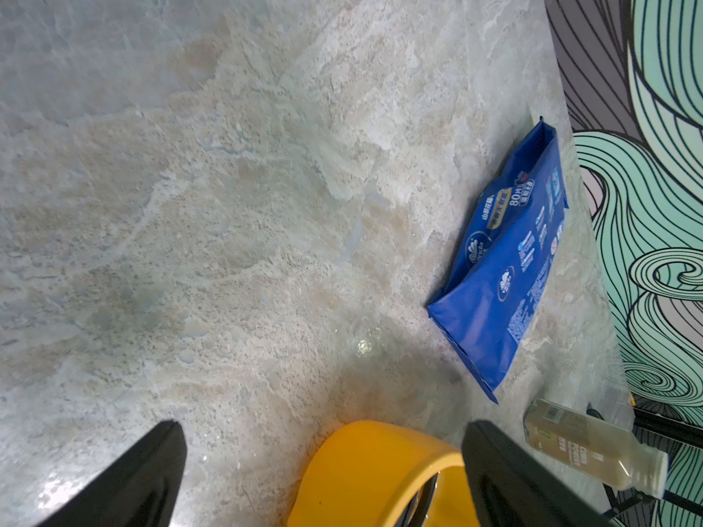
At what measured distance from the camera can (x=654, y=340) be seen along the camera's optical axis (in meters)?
0.635

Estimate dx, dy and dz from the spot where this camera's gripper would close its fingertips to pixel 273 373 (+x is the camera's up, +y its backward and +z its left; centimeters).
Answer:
(-0.3, -6.0, 3.3)

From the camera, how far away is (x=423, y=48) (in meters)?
0.219

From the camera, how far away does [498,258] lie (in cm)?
23.6

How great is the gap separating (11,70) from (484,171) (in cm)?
29.9

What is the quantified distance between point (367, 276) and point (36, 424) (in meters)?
0.164

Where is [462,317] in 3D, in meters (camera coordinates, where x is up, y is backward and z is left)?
(-0.039, -0.236, -0.084)

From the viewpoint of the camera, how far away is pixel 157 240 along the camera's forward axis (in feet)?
0.384

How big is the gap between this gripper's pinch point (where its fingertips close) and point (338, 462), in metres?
0.077

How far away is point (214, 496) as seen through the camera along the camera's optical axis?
13.6 centimetres

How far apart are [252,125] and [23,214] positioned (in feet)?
0.307

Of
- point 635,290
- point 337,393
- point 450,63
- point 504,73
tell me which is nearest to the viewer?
point 337,393

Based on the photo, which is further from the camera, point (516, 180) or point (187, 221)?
point (516, 180)

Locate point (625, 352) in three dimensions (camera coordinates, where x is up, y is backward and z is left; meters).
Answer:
(-0.182, -0.696, -0.587)

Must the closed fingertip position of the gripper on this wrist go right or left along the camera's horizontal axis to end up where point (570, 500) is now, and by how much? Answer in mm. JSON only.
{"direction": "right", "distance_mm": 56}

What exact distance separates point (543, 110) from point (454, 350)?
10.76 inches

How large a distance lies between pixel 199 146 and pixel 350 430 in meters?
0.166

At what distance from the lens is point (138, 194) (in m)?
0.112

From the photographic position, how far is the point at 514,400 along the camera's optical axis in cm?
34.3

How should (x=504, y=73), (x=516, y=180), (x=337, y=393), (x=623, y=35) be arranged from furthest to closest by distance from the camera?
(x=623, y=35), (x=504, y=73), (x=516, y=180), (x=337, y=393)

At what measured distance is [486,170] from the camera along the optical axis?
281 millimetres

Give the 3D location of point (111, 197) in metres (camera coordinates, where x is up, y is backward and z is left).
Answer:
(0.024, -0.107, 0.093)

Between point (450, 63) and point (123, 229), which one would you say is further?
point (450, 63)

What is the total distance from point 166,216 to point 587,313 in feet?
1.934

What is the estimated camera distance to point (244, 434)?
0.474ft

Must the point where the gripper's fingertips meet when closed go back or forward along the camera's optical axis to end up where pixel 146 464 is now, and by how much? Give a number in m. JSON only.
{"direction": "back", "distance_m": 0.024}
